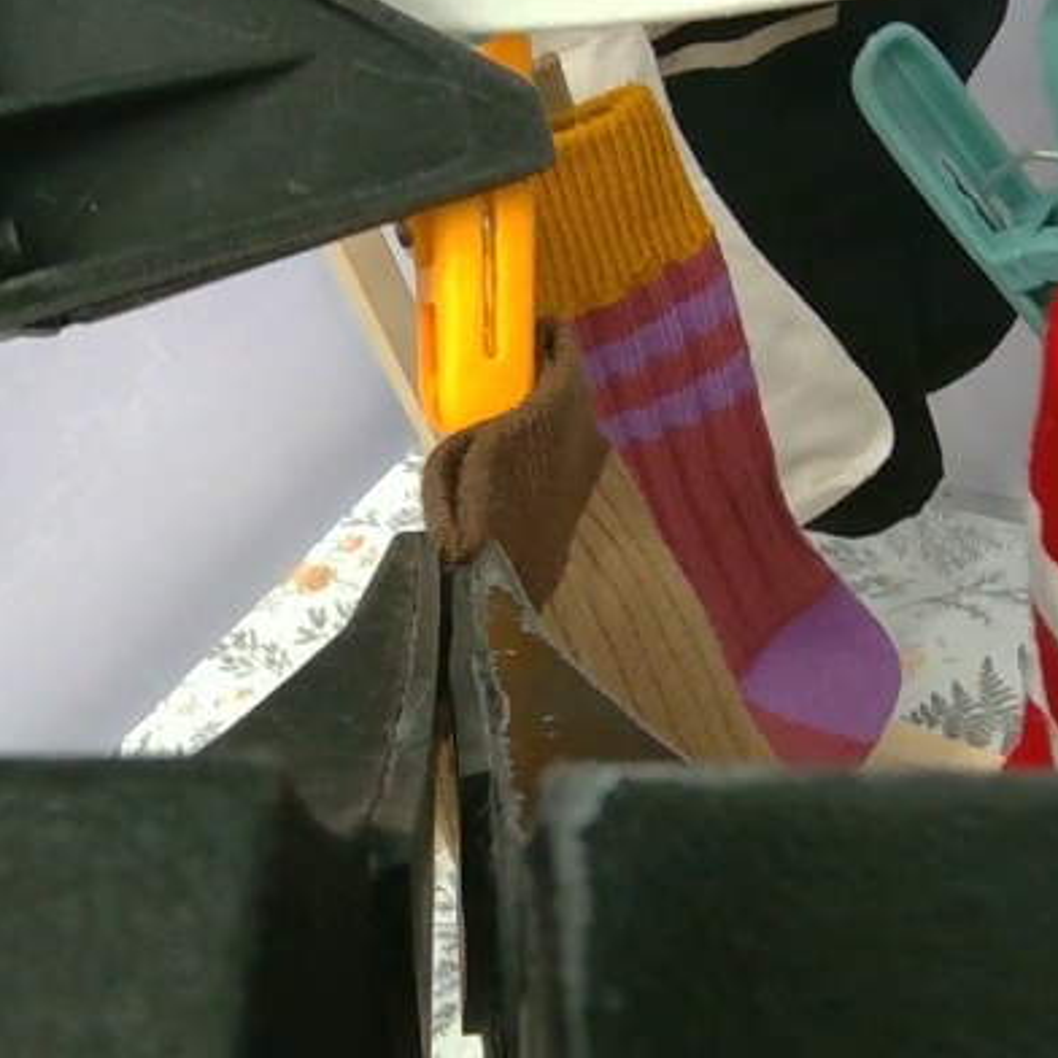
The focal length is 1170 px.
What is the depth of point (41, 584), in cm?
75.5
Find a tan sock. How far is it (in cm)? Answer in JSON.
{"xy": [557, 489], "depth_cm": 17.6}
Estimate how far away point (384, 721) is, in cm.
8.7
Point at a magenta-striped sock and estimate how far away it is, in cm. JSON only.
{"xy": [705, 489], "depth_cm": 29.0}
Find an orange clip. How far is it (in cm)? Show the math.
Pixel: (476, 300)
Endpoints: (471, 199), (486, 417)
Apparent size = √((486 - 471)² + (417 - 199)²) = 219 px
Real size ≈ 3.1 cm
Depth = focal length · real size / apparent size = 1170 · 3.1 / 219 = 16.6 cm
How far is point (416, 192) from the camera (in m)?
0.16
